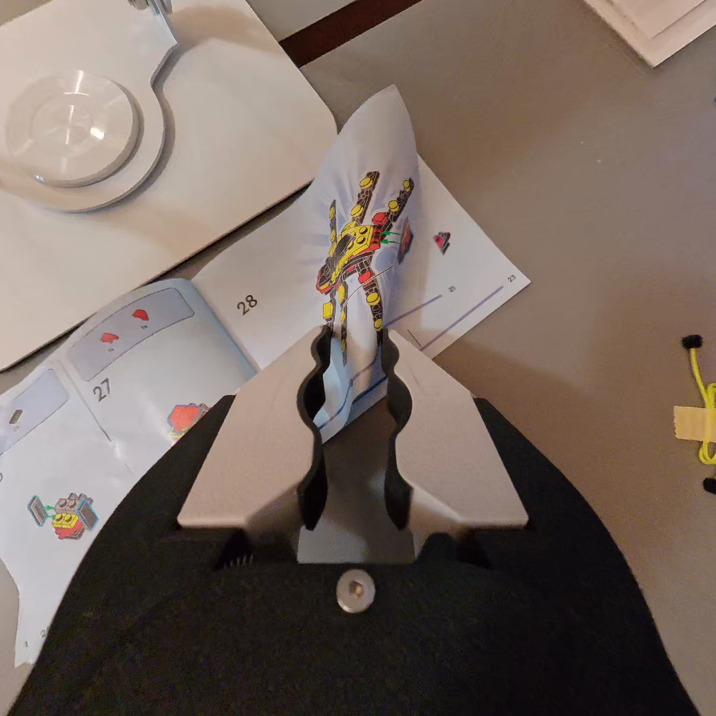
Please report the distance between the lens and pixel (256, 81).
7.1 inches
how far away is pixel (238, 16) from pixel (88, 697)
10.7 inches
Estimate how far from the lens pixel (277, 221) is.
6.3 inches
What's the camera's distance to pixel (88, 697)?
1.5 inches
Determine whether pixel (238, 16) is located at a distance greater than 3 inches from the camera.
yes
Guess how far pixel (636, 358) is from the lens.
6.3 inches
